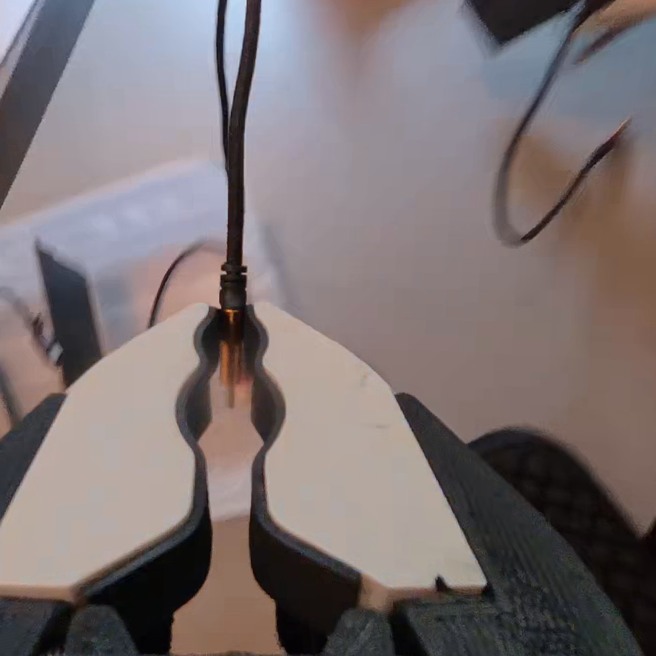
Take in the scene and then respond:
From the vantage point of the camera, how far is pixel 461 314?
0.405m

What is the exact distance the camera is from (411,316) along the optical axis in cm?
40.6

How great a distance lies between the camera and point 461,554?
71 millimetres

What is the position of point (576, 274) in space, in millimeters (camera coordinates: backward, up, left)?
(-405, 35, -168)

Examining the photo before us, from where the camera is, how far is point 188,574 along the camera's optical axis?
0.069 m

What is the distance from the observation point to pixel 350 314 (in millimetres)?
407

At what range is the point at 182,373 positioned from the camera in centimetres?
9.6

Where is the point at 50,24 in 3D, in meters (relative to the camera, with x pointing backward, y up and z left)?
(-0.427, 0.266, 0.245)

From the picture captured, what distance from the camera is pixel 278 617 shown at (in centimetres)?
38.6

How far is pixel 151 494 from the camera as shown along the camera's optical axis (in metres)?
0.071

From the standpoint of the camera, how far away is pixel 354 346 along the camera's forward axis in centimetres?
40.5
